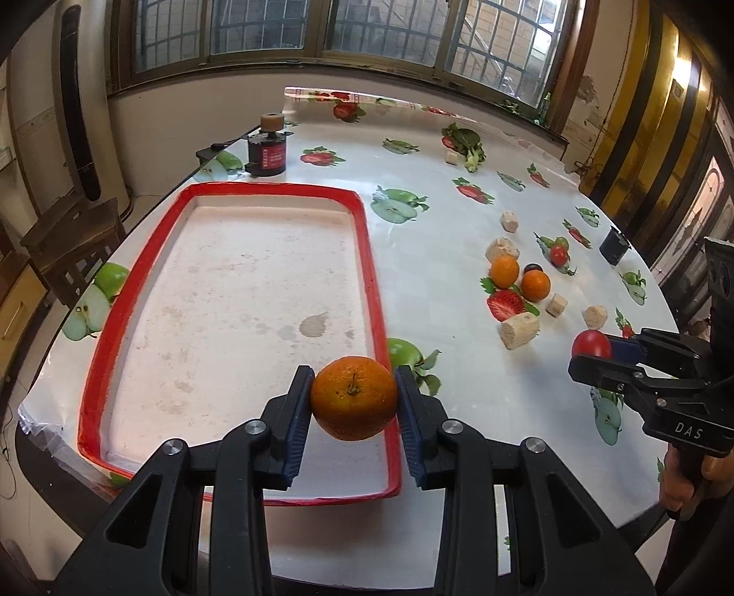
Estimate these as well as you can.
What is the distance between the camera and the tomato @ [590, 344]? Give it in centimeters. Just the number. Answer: 13.3
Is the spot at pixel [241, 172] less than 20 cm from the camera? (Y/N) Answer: N
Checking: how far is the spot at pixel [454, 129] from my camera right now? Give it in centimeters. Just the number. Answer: 57.1
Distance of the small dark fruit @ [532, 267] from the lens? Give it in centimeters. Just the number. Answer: 28.8
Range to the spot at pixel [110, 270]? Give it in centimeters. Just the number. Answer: 19.7
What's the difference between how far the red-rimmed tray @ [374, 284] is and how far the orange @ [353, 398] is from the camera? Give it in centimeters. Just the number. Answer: 12.1
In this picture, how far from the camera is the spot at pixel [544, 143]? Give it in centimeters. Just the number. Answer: 108.4
